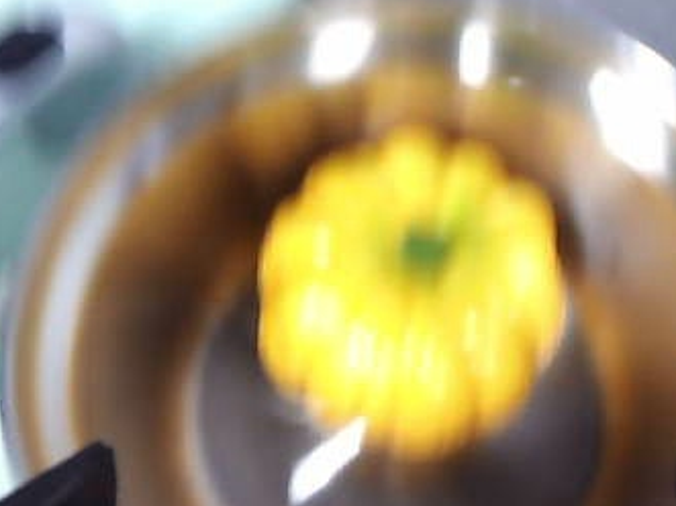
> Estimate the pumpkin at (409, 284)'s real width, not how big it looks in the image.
3 inches.
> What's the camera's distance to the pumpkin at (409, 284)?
9 inches.
